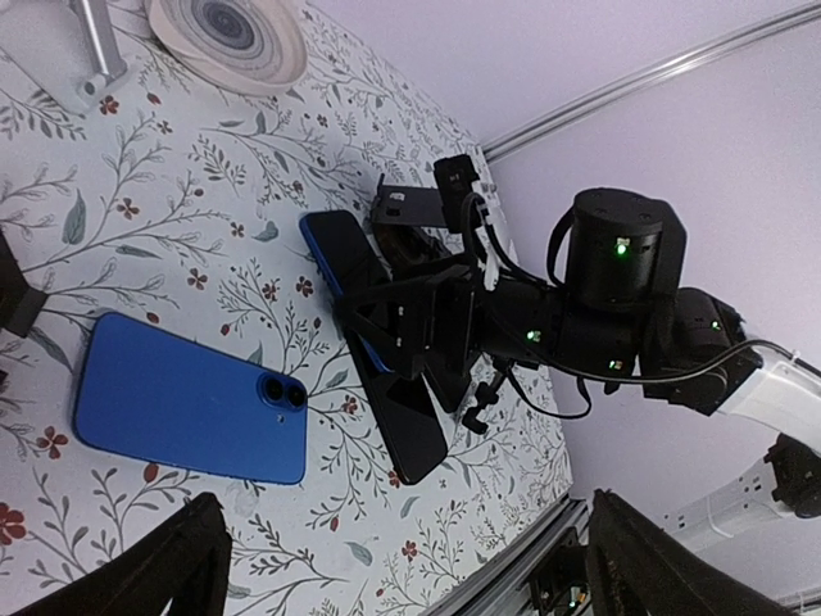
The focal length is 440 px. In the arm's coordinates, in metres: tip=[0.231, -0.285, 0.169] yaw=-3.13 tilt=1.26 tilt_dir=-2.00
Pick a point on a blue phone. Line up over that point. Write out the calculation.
Blue phone: at (163, 398)
Going straight down, the gripper lands at: (145, 513)
Error right in the image: about -0.004 m
Error up in the image: about 0.061 m
Image right, in the arm's axes = (cos(yaw), sin(yaw)) = (cos(-3.13), sin(-3.13)) = (-1.000, -0.012)
Image up, in the arm's axes = (-sin(yaw), cos(yaw)) = (0.012, -1.000)
Move = error right * image right + error up * image up = -0.004 * (-1.000, -0.012) + 0.061 * (0.012, -1.000) = (0.005, -0.061) m
New position = tip + move = (0.231, -0.285) + (0.005, -0.061) = (0.236, -0.346) m
Distance to move = sqrt(0.005^2 + (-0.061)^2) = 0.061 m
Lined up already (within 0.02 m)? 0.061 >= 0.02, so no
